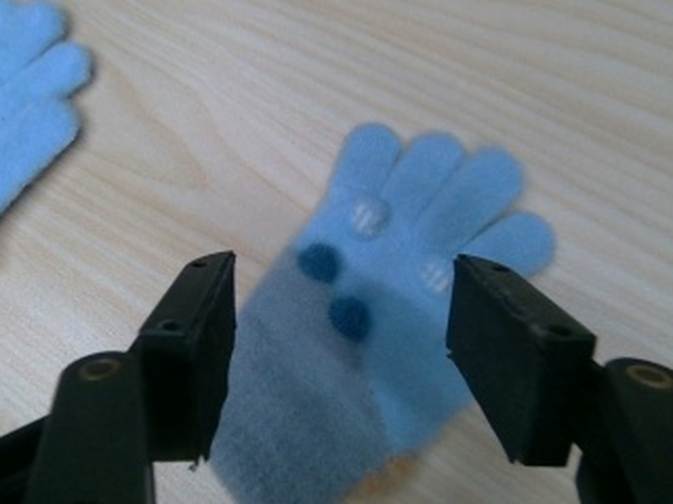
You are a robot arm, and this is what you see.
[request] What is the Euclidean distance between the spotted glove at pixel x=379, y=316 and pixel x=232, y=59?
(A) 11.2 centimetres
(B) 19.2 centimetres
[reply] (A)
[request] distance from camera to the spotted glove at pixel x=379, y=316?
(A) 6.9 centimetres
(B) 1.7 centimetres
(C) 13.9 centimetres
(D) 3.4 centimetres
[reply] (C)
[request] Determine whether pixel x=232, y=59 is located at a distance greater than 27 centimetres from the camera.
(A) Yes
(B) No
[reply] (B)
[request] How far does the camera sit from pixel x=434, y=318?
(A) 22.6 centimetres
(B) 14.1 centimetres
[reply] (B)
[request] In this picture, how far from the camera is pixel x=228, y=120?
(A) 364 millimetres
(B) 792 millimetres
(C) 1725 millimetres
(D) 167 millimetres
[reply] (D)
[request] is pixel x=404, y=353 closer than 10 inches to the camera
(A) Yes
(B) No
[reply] (A)
